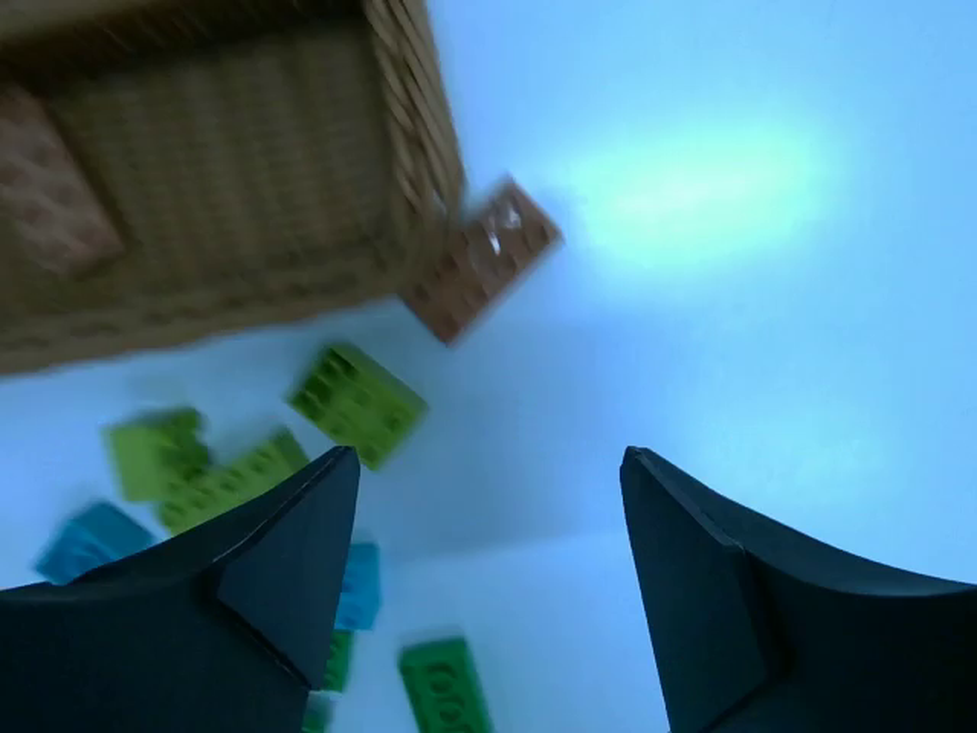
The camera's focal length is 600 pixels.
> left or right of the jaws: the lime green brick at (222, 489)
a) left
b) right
a
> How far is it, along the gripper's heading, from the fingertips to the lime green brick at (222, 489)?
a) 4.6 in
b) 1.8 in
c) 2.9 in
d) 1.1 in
b
